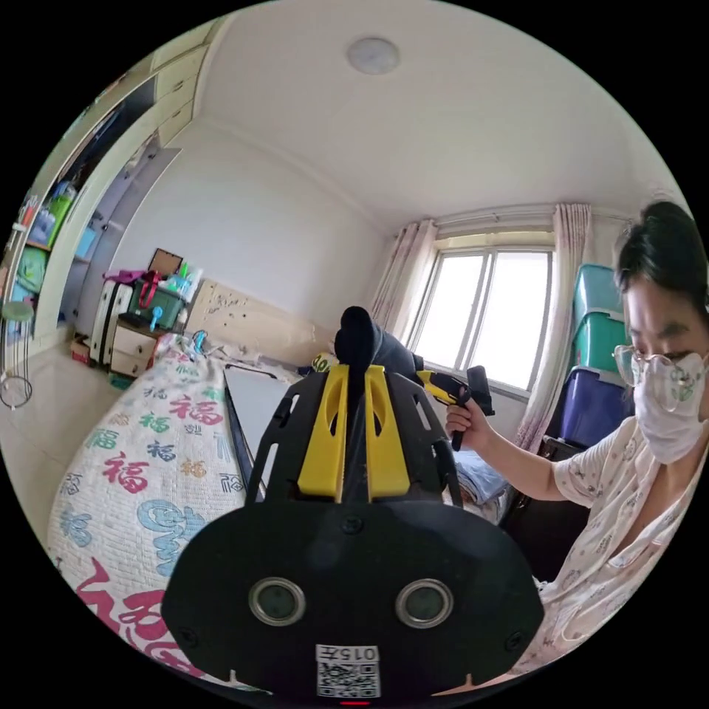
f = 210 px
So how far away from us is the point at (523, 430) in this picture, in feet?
5.4 feet.

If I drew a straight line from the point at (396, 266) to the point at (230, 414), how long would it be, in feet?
12.1 feet.

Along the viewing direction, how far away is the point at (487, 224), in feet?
8.5 feet.

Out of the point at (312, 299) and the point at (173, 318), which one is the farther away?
The point at (312, 299).

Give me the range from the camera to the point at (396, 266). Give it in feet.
12.2 feet.

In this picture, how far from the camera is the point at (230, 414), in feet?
3.7 feet.

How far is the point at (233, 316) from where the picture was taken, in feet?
9.4 feet.

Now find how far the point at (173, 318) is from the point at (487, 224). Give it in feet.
16.6 feet.

